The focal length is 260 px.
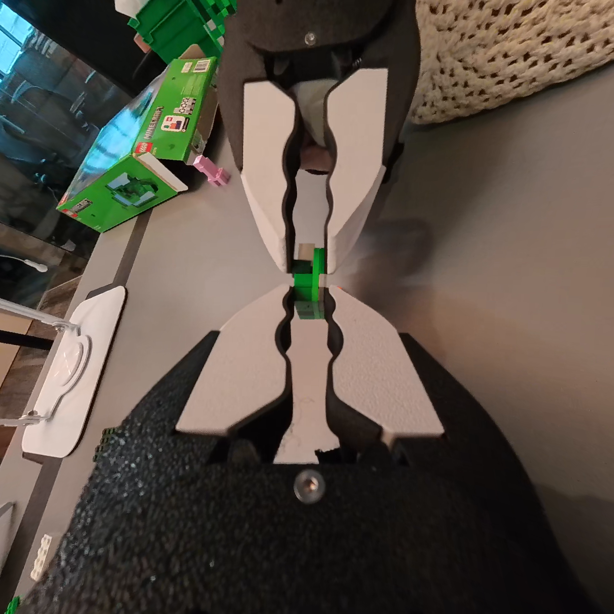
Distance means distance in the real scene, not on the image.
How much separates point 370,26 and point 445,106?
4.35 inches

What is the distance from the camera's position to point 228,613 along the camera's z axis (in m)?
0.04

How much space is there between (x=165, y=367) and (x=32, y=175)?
11.561 feet

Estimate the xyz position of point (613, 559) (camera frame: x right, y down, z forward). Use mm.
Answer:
(113, 93, 95)

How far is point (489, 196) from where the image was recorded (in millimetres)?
166

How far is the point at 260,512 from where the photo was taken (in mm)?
46

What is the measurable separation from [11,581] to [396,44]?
0.55 metres

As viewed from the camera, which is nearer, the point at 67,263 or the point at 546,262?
the point at 546,262

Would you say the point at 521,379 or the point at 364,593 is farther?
the point at 521,379

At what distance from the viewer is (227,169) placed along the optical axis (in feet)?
1.18

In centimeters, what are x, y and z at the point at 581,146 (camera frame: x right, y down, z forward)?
(16.0, -9.3, 15.0)

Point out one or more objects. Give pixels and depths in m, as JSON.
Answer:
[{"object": "dark seam strip", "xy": [129, 246], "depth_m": 0.439}]

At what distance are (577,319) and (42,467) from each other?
537 millimetres

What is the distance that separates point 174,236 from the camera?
0.37m

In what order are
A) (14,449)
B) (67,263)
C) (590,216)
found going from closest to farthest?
(590,216) < (14,449) < (67,263)

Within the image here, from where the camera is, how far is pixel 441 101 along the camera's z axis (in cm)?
18.5

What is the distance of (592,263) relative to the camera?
0.423ft

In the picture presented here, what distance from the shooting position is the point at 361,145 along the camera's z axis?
11.9 centimetres
